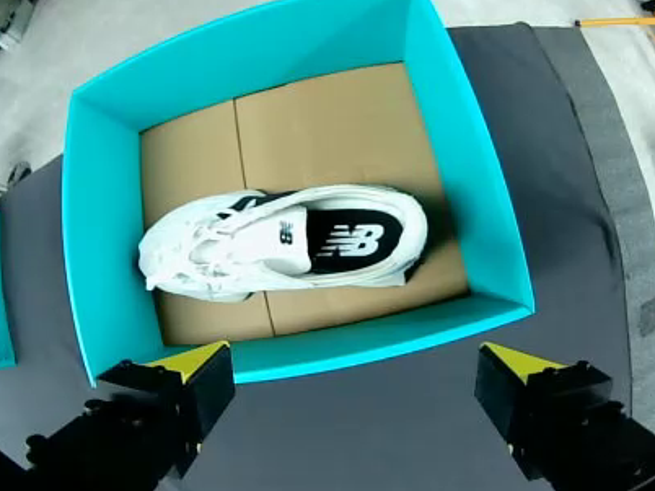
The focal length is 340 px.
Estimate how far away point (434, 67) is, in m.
0.281
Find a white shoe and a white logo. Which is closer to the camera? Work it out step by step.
White shoe: pixel (224, 247), depth ≈ 27.1 cm
White logo: pixel (357, 242), depth ≈ 30.6 cm
Compare the depths: 27.1 < 30.6
Closer to the camera: white shoe
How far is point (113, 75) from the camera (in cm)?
25.4
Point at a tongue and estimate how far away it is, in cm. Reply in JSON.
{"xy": [274, 242], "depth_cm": 26.3}
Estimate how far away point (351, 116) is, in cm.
37.2
